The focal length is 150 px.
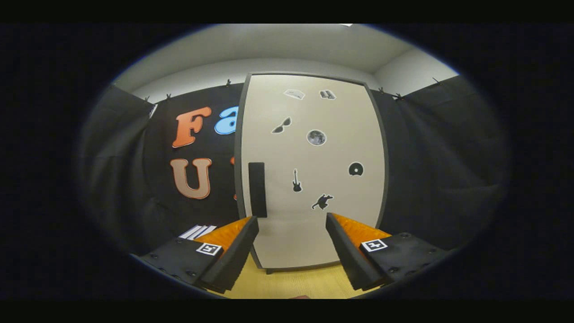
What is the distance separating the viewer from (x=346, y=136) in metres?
0.37

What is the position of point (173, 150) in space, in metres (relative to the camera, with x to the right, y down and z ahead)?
(-0.778, -0.101, 0.794)

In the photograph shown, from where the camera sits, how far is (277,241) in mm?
349

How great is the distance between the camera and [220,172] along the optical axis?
0.80 meters

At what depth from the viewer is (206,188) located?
780 millimetres

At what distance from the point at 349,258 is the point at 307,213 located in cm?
28.7

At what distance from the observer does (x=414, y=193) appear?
2.652 ft

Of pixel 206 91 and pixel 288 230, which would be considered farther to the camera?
pixel 206 91

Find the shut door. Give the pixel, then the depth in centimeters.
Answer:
(313,170), 35.5 centimeters

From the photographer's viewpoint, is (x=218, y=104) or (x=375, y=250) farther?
(x=218, y=104)

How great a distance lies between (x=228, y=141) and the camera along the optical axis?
0.82 meters

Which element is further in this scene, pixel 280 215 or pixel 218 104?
pixel 218 104

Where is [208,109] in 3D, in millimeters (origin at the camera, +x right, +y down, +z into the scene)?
(-532, -404, 839)

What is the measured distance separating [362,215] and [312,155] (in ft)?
0.82

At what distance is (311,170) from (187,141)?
0.86 metres

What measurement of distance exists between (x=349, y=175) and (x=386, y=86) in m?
2.17

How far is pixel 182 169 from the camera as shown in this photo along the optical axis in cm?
78.2

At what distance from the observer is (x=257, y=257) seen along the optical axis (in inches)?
13.83
